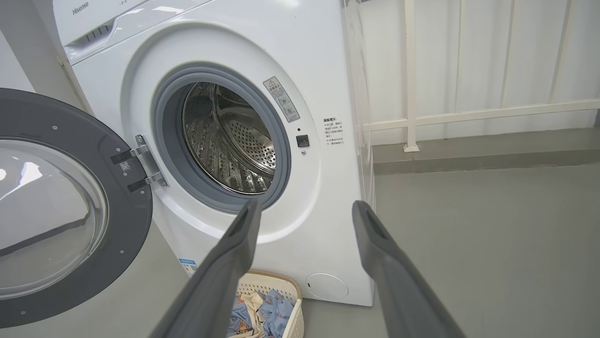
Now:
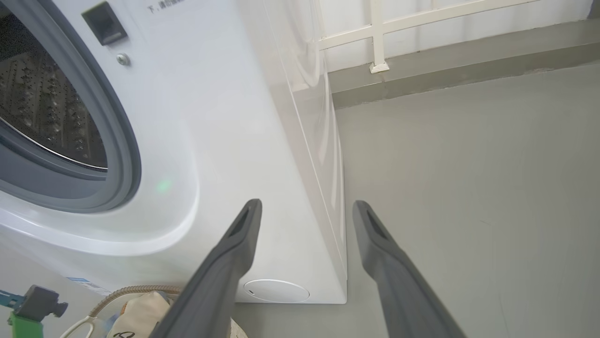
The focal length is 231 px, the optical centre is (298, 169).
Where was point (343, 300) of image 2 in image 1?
[370, 302]
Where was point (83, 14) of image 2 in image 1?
[296, 136]
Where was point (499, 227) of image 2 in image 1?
[489, 277]
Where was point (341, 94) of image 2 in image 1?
[380, 164]
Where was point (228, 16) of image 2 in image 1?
[351, 150]
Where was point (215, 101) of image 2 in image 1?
[337, 173]
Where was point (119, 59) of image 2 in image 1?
[302, 152]
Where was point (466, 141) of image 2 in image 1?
[476, 214]
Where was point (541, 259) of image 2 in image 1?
[516, 301]
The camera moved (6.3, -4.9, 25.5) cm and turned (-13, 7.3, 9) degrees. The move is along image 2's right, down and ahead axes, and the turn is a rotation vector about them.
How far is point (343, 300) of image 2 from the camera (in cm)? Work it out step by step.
Same point in image 1: (370, 302)
Lens distortion: small
Corrected for the turn = (370, 302) rotated by (13, -7.3, -9) degrees = (347, 228)
Disparity in y = 228 - 300 = -72 px
Pixels from centre = 228 - 169 = 59 px
Depth = (focal length * move down - pixels from centre * move ahead) / disparity = (231 * (-4.9) - 59 * 25.5) / (-72) = (-1131.9 - 1504.5) / (-72) = -2636.4 / (-72) = 36.6 cm
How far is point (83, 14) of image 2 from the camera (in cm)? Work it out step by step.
Same point in image 1: (296, 136)
Lens distortion: too large to triangulate
Depth ≈ 13.6 cm
